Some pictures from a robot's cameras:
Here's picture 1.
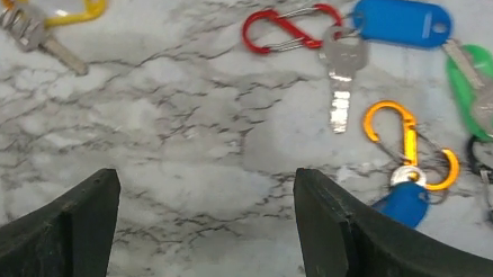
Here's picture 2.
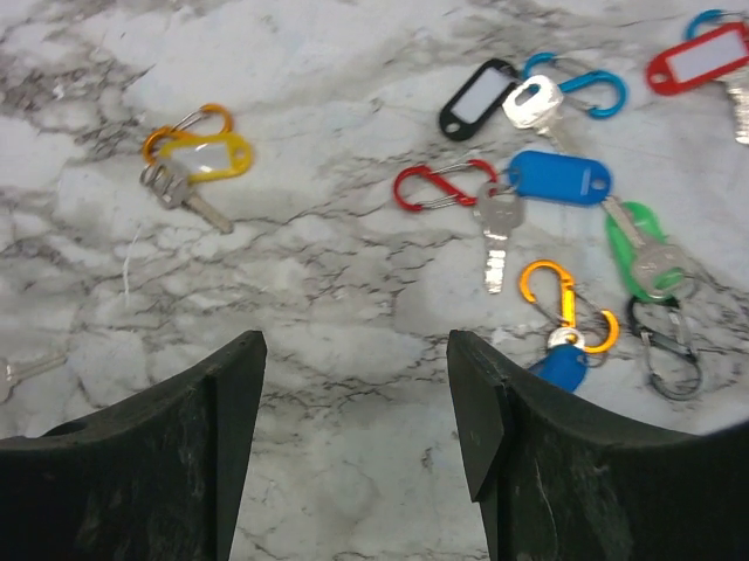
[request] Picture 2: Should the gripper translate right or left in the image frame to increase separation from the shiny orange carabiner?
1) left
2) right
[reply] 1
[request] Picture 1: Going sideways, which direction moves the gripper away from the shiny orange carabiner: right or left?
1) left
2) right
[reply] 1
